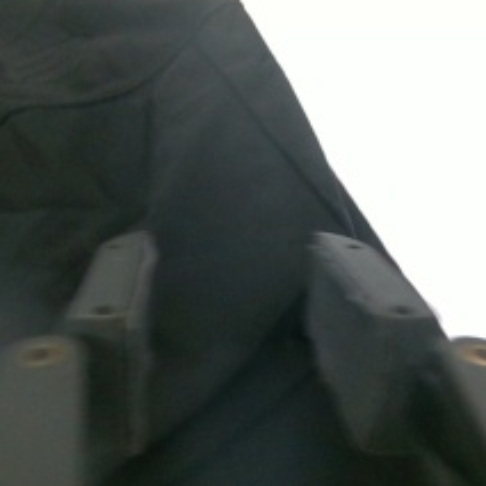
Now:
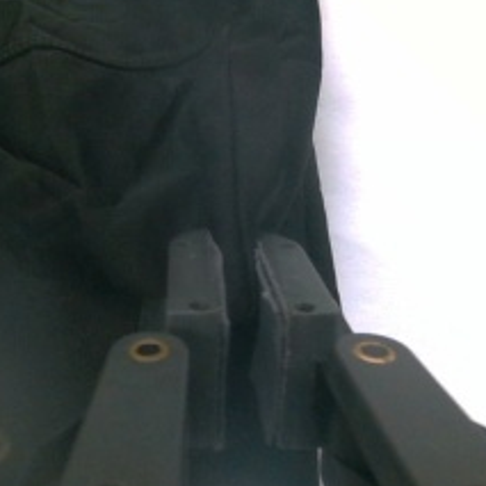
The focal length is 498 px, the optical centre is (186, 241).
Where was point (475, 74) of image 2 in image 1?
[332, 112]
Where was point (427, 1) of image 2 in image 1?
[291, 54]
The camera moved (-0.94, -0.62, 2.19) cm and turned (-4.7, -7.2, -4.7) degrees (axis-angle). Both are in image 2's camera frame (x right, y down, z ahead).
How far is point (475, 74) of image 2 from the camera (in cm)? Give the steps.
Match in image 1: (332, 112)
Lens distortion: small
Without the rotation = (332, 112) rotated by (4.7, 7.2, 4.7) degrees = (420, 76)
Parallax in x = 420 - 475 = -55 px
Pixels from centre = 420 - 186 = 234 px
Depth = (focal length × move right - pixels from centre × move ahead) / parallax = (498 × (-0.94) - 234 × 2.19) / (-55) = (-468.12 - 512.46) / (-55) = -980.58 / (-55) = 17.8 cm
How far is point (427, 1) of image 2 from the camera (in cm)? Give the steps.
Match in image 1: (291, 54)
Lens distortion: small
Without the rotation = (291, 54) rotated by (4.7, 7.2, 4.7) degrees = (382, 10)
Parallax in x = 382 - 427 = -45 px
Pixels from centre = 382 - 186 = 196 px
Depth = (focal length × move right - pixels from centre × move ahead) / parallax = (498 × (-0.94) - 196 × 2.19) / (-45) = (-468.12 - 429.24) / (-45) = -897.36 / (-45) = 19.9 cm
